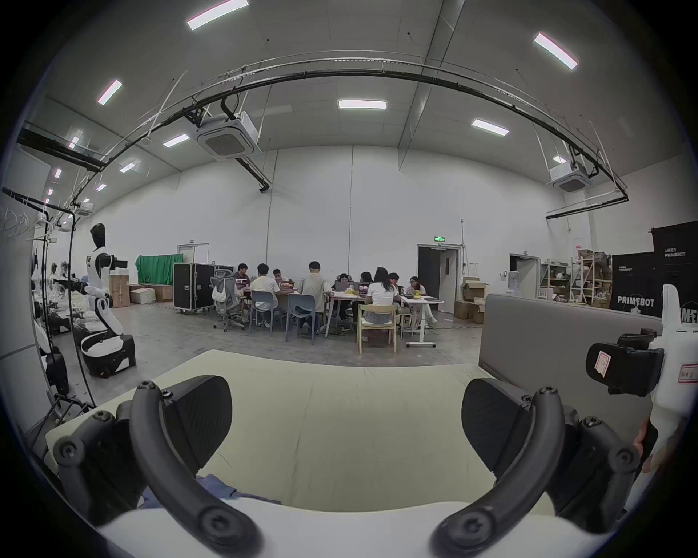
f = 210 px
The surface at 324,247 is at a depth of 19.9 feet.
Along the camera's viewing axis, the surface at 369,448 is 1.8 feet out.
The surface at 244,170 is at a depth of 19.9 feet.
Along the optical axis, the surface at 221,322 is offset behind the surface at 368,318 by 3.2 feet.
The depth of the surface at 247,210 is 20.0 feet.
The distance between the lens and the surface at 513,257 is 20.6 feet.
